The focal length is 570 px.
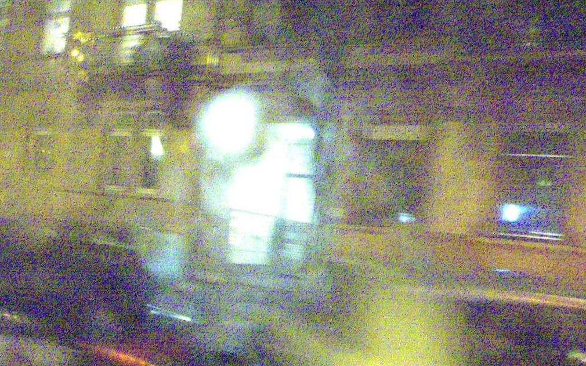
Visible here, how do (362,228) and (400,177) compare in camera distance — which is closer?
(362,228)

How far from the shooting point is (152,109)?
14.9 metres

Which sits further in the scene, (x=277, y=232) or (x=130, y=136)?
(x=277, y=232)

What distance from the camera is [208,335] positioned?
7.07 metres

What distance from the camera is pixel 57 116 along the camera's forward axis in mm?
16583

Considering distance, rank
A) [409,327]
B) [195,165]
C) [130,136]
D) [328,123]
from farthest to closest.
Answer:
[130,136], [195,165], [328,123], [409,327]

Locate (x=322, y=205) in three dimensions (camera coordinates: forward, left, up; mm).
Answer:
(8429, -411, -318)

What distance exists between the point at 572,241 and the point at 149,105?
10.1 meters

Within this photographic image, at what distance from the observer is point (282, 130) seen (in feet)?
48.4

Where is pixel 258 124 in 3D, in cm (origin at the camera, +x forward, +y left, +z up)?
(1447, 89, 137)

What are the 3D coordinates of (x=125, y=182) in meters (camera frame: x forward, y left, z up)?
(14.82, 4.41, 0.01)

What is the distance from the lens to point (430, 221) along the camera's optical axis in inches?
440

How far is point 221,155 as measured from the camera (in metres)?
13.8

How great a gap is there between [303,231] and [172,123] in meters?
5.52

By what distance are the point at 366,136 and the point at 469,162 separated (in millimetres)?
2274

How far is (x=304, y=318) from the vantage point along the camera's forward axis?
4.02 metres

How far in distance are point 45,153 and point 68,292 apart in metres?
18.0

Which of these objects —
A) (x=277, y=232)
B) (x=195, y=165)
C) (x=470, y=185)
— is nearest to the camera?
(x=470, y=185)

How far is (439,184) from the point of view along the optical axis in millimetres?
11199

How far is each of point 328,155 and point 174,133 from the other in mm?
6830

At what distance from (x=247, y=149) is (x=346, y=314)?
12270mm

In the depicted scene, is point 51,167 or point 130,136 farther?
point 51,167

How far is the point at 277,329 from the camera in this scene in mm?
3816
